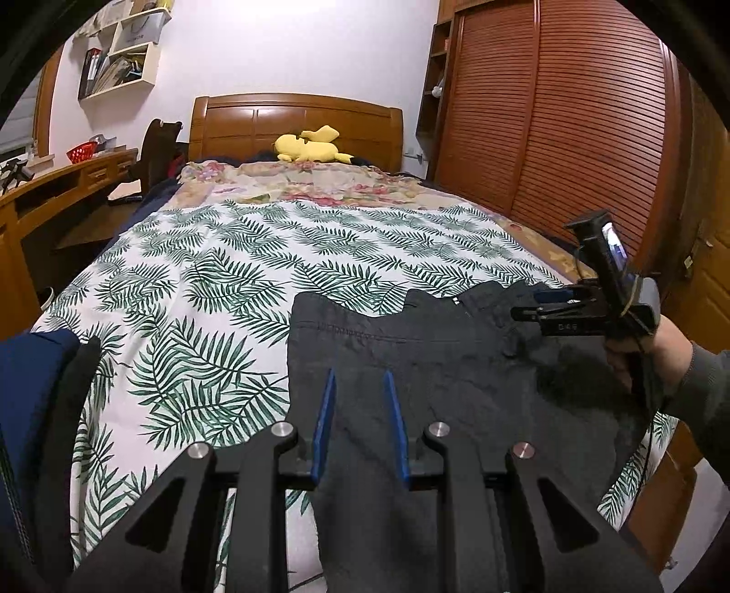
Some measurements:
Q1. Check if pixel column 132, row 366 is closer to camera than pixel column 262, row 313. True or false?
A1. true

Q2. Pixel column 511, row 141 and pixel column 322, row 348: which is further from the camera?
A2. pixel column 511, row 141

Q3. Estimate depth: pixel column 429, row 350. Measure in centimetres. Leave out the unit.
A3. 27.7

Q4. Checking: how far is pixel column 467, row 448 from my camera right now? Measure in centimetres. Leave out the unit.
A4. 6.7

Q5. Need depth of pixel column 472, row 179 from the camera. Measure in centimetres. Leave out the unit.
A5. 134.2

